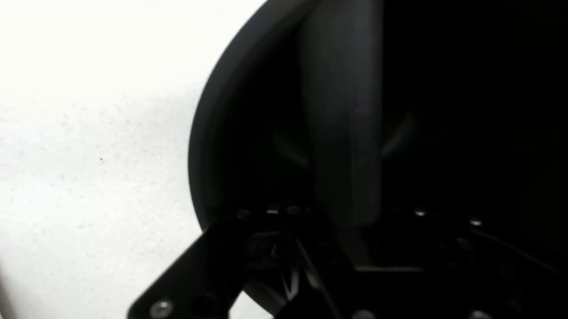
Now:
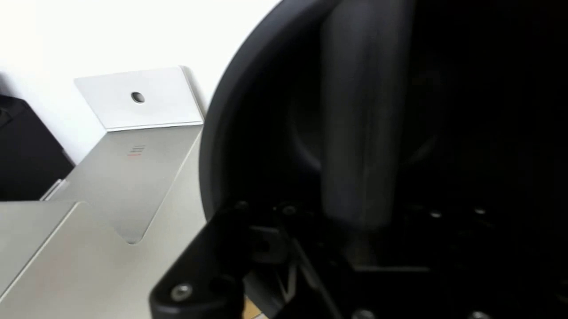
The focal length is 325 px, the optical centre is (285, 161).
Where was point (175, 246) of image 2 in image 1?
out of view
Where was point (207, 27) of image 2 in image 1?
[2, 130]
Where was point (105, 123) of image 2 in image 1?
out of view
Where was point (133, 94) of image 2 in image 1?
out of view
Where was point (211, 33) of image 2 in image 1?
[9, 140]
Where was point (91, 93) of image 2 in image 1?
out of view
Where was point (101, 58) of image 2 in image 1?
out of view
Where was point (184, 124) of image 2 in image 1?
out of view
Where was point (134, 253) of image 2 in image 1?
out of view
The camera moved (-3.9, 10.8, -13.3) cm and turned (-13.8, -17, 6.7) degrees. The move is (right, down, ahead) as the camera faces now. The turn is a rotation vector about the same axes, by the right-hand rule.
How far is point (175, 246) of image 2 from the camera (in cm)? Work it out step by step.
In image 1: out of view, so can't triangulate
Depth by eye ≈ 42.8 cm
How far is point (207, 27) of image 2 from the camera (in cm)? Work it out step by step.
In image 1: (2, 130)
Lens distortion: small
With the camera's turn undone = (2, 130) rotated by (13.8, 17, -6.7) degrees = (128, 85)
Disparity in x = 128 − 207 = -79 px
Pixels from centre = 128 − 285 = -157 px
Depth = (focal length × move right − pixels from centre × move ahead) / disparity = (325 × (-3.9) − (-157) × (-13.3)) / (-79) = (-1267.5 − 2088.1) / (-79) = -3355.6 / (-79) = 42.5 cm
